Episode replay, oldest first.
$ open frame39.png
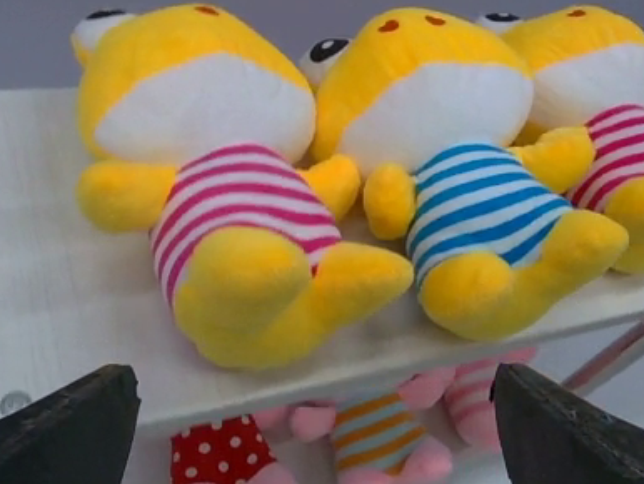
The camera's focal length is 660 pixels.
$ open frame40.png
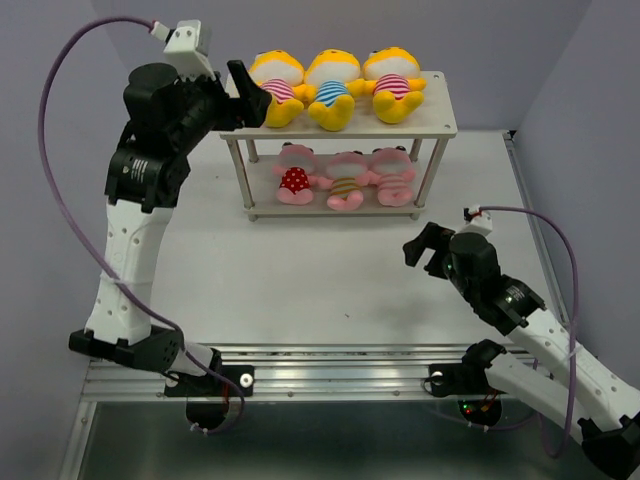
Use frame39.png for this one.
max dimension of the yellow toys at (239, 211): 0.18 m
